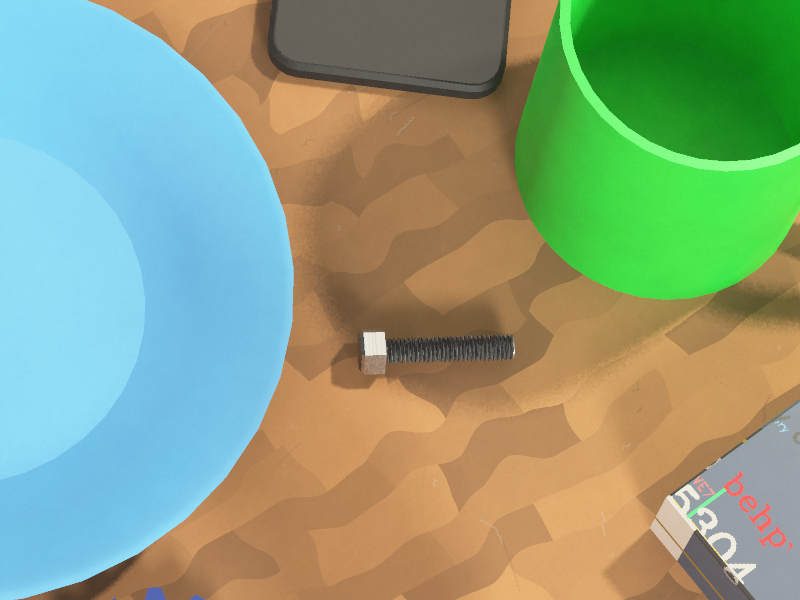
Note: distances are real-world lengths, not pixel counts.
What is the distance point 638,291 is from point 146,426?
0.508 feet

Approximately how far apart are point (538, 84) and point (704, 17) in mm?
74

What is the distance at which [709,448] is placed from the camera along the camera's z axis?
102.5cm

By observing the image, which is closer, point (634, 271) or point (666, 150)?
point (666, 150)

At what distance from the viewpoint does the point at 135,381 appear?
1.01m

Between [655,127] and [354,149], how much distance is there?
9.3cm

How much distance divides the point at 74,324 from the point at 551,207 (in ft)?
0.48

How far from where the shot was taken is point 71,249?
3.357 ft

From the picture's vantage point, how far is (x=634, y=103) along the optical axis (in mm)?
1061

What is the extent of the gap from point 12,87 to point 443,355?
0.15m

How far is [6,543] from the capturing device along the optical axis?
3.201 ft

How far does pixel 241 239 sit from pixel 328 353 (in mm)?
43

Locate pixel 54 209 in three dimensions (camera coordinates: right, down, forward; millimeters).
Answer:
(-103, -27, 1028)

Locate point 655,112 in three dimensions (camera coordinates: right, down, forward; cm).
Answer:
(7.8, -5.7, 106.1)

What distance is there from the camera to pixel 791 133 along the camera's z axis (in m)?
1.06

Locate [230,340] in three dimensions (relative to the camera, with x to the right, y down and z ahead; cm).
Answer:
(-4.9, 1.2, 100.4)

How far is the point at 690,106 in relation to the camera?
106.3 centimetres

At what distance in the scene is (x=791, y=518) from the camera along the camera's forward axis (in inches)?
38.89

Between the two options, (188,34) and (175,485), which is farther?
(188,34)

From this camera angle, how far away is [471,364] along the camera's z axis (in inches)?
40.43
